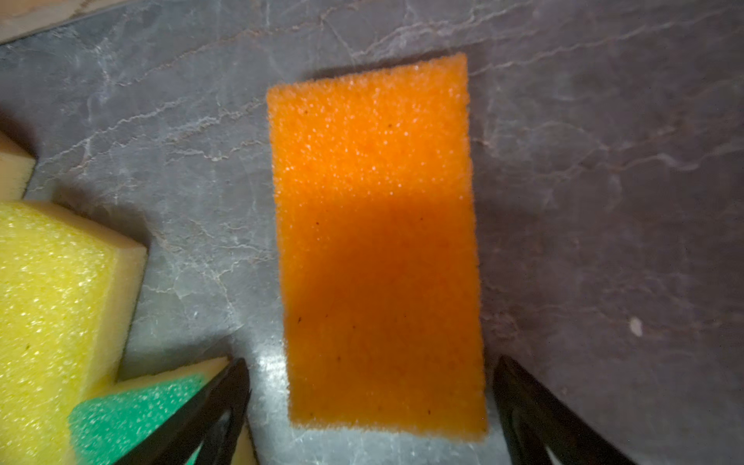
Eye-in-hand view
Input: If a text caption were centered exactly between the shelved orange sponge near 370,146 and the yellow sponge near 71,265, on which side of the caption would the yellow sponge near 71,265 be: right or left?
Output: left
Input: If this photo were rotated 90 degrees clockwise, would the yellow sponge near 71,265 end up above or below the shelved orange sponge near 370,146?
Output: above
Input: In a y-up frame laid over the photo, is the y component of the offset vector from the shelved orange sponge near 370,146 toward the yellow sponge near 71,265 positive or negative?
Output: negative
